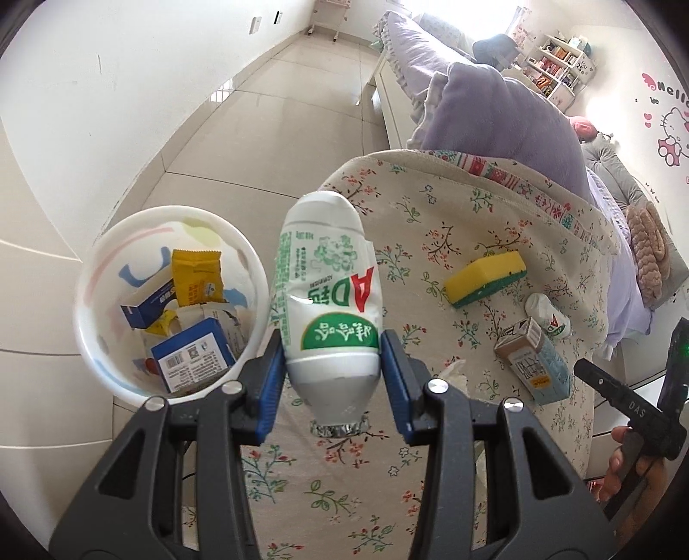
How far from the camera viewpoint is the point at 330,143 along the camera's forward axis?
0.873m

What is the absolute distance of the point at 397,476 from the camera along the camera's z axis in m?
0.160

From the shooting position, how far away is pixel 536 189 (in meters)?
0.230

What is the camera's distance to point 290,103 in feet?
3.105

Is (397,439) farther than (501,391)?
No

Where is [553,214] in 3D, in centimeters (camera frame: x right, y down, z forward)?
(26.7, -6.9, 23.5)

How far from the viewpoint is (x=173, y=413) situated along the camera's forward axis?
6.4 centimetres

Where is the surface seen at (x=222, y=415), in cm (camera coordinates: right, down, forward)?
(-3.2, 4.1, 6.3)

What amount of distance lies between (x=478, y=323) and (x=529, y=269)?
0.110 meters

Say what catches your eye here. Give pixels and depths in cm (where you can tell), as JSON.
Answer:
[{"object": "carton", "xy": [534, 366], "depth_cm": 21.0}, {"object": "white AD milk bottle", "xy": [327, 293], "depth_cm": 11.1}, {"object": "white trash bin", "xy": [99, 275]}]

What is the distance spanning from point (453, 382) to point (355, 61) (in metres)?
2.222

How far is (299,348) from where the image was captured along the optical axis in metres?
0.101

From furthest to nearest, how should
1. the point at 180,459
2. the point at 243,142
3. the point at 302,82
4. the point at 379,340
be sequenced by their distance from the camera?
the point at 302,82
the point at 243,142
the point at 379,340
the point at 180,459

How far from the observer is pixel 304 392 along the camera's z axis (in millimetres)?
97

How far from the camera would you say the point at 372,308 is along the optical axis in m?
0.115

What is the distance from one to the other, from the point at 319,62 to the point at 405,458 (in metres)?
1.949

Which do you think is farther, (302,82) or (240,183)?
(302,82)

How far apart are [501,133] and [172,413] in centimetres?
34.7
